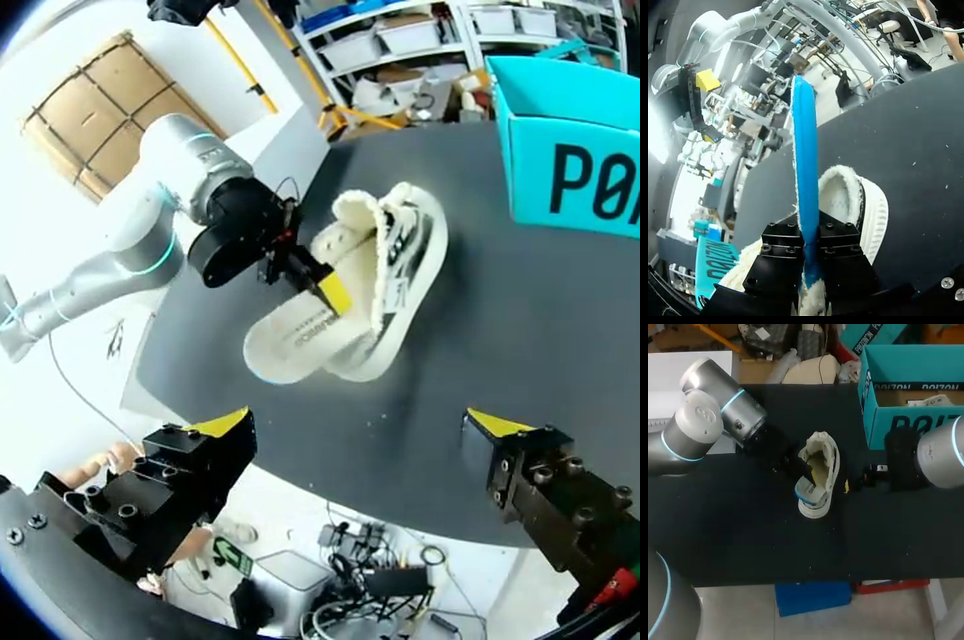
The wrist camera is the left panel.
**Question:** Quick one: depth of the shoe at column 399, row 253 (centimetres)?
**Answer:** 26.2 cm

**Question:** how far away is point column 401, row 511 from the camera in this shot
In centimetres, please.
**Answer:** 22.4 cm

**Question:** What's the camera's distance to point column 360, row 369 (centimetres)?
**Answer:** 27.3 cm

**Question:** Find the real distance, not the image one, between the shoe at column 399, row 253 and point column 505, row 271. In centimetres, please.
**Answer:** 13.4 cm

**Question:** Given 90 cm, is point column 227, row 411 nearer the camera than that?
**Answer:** yes

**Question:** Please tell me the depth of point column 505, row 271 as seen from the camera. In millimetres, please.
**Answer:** 268 mm

